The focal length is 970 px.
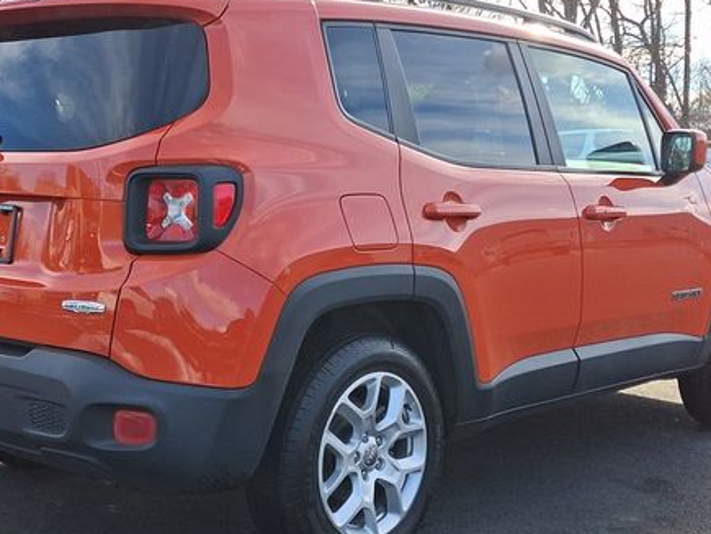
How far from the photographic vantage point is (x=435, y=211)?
338cm

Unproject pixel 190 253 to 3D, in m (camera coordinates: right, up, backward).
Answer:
(-0.48, 0.04, -2.78)

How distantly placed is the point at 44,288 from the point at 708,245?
3201 millimetres

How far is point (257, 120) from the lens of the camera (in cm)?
296

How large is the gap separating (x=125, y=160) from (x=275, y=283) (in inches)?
22.5

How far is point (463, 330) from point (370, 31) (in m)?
1.12

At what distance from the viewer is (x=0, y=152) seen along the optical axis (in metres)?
3.10

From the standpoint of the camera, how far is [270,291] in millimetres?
2870

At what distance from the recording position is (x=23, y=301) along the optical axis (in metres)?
2.92

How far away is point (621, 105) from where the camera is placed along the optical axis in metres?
4.63

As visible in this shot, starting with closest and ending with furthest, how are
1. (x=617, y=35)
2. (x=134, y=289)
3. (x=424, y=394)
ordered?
(x=134, y=289)
(x=424, y=394)
(x=617, y=35)

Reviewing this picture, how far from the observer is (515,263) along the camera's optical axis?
12.1 ft

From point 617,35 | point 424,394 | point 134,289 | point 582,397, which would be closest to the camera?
point 134,289

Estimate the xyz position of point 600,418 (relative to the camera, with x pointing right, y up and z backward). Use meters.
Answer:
(1.35, -0.84, -5.39)

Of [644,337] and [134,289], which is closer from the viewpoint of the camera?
[134,289]

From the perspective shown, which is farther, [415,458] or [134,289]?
[415,458]

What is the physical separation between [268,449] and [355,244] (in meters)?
0.71

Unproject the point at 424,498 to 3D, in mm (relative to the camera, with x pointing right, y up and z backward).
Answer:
(244, -828, -3474)

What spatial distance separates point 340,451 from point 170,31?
1.45 metres

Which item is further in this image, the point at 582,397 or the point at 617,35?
the point at 617,35

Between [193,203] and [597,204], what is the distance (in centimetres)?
197

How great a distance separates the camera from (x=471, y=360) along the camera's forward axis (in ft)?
11.6

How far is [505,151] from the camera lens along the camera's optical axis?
3.85 m
